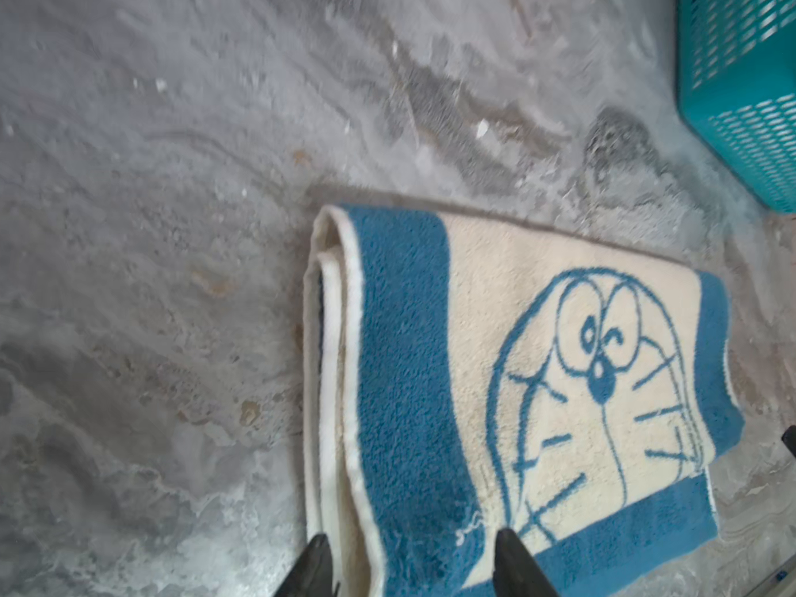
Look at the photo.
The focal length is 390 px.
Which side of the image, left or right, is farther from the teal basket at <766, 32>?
Left
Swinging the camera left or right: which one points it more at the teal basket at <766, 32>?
Right
